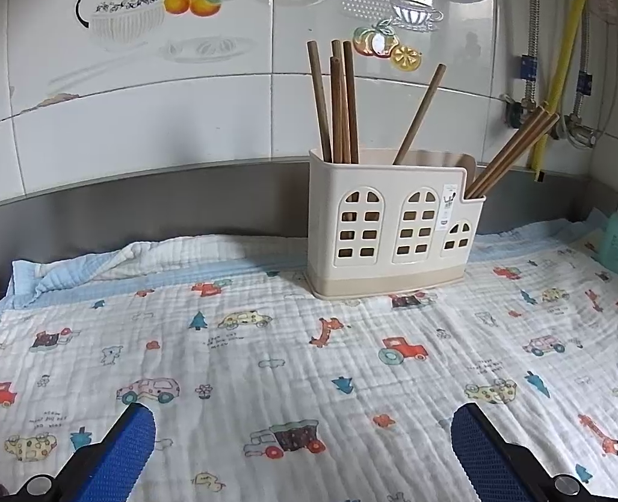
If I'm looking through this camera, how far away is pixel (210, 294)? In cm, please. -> Its depth is about 37.6 centimeters.
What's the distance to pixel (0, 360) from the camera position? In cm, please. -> It's about 26.1 centimeters away.
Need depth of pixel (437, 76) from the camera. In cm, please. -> That's 27.6 centimeters.
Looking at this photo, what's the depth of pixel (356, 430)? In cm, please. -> Pixel (356, 430) sits about 23.4 centimeters away.
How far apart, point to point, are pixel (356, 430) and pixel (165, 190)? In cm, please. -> Around 33.2 centimeters, point to point.
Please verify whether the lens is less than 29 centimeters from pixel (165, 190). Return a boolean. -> False
